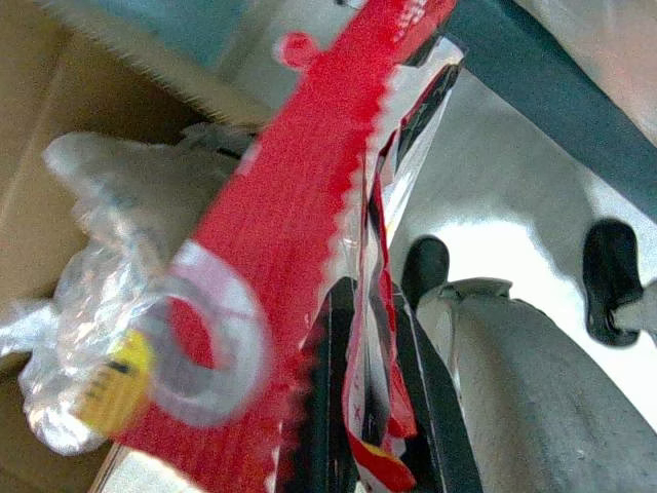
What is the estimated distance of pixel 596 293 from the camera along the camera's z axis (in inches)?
23.65

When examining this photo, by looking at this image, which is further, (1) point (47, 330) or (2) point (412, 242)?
(2) point (412, 242)

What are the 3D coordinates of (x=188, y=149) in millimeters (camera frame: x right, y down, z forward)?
(-161, -107, 471)

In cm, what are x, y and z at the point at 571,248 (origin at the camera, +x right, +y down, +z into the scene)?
(35.3, 0.5, 60.9)

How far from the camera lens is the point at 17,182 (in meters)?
0.319

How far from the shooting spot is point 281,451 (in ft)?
0.215

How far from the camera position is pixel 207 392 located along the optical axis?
0.075m

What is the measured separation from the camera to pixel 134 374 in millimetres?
76

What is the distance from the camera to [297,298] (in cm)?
8.5

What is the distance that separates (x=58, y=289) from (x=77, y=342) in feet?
0.188

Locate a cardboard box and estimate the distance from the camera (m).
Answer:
(37, 150), 0.318 m

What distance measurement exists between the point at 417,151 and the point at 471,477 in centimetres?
10.0

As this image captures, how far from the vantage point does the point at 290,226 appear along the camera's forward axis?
91mm

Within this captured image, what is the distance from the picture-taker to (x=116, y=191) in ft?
1.160

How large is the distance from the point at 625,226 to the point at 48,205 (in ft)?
2.315

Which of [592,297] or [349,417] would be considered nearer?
[349,417]

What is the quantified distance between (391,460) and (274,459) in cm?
1.8

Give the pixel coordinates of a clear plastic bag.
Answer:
(113,267)

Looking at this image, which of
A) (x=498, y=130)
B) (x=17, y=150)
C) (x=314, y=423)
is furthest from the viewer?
(x=498, y=130)
